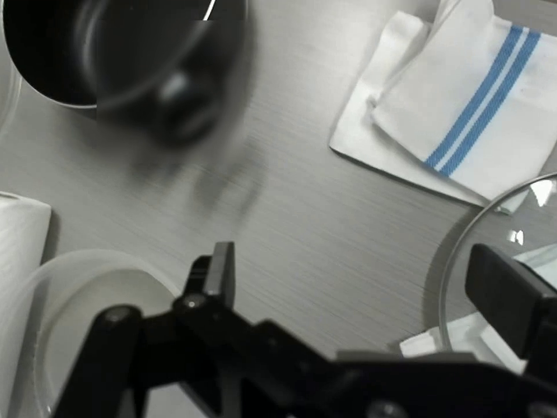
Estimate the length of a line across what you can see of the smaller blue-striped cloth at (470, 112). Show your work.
Physical size ~ 14.7 cm
Edge pixels: (439, 174), (516, 25)
Size in pixels = sqrt((516 - 439)**2 + (174 - 25)**2) = 168 px
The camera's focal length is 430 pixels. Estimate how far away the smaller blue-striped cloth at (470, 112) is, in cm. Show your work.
Depth = focal length * physical size / size in pixels = 430 * 14.7 / 168 = 37.6 cm
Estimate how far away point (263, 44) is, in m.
0.470
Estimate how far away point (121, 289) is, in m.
0.483
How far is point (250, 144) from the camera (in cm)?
46.1
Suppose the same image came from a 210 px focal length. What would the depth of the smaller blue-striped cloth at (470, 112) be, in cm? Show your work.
Depth = focal length * physical size / size in pixels = 210 * 14.7 / 168 = 18.4 cm
